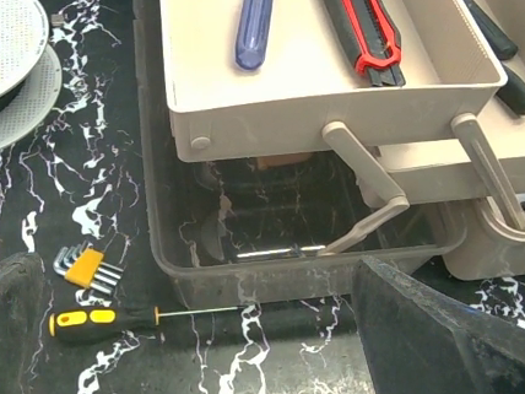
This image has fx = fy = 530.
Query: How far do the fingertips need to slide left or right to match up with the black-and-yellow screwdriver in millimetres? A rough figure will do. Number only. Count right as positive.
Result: -91
